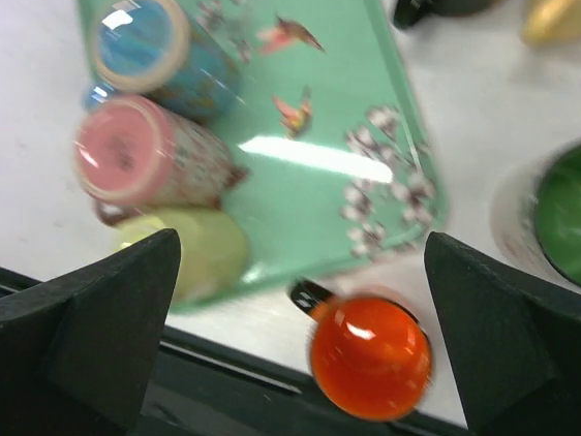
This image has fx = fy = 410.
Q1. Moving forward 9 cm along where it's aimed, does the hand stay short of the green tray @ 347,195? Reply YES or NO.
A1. YES

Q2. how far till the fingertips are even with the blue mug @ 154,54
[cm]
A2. That'd be 19.1 cm.

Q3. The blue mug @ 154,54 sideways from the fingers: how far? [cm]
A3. 11.3 cm left, roughly.

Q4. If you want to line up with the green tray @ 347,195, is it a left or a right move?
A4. Confirmed: right.

